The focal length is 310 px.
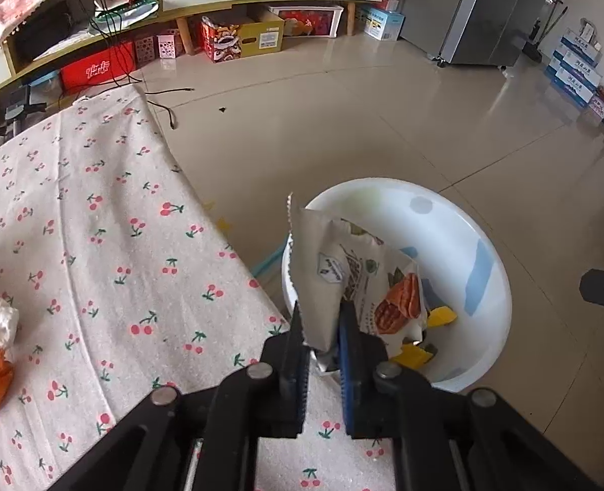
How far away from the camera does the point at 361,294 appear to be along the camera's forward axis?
0.139 m

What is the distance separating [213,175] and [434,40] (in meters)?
1.237

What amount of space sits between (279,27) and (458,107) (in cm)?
74.0

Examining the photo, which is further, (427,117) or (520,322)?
(427,117)

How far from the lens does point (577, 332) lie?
0.535 metres

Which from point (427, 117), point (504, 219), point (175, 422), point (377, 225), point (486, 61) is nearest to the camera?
point (175, 422)

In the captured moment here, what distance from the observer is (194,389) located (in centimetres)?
15.0

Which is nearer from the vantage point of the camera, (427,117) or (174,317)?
(174,317)

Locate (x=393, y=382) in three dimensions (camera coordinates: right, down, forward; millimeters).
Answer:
(23, 35, 71)

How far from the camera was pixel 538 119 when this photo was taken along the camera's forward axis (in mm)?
1128

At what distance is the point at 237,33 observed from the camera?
87.3 centimetres

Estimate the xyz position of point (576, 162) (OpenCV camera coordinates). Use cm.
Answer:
(128.4, -37.7, 99.1)

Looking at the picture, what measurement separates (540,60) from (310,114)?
2.960 meters

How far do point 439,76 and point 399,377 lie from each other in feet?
4.695

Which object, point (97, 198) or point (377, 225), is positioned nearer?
point (97, 198)

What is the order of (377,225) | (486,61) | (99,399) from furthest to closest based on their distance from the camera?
(486,61), (377,225), (99,399)

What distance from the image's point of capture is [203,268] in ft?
0.629

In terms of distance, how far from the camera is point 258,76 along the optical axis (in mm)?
896

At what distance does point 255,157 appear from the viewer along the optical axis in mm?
694

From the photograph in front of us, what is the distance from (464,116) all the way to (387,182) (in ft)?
3.127

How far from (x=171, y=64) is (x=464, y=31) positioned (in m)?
1.228

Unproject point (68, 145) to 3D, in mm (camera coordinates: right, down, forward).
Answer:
(-229, -92, 226)

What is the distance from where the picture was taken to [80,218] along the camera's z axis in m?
0.191
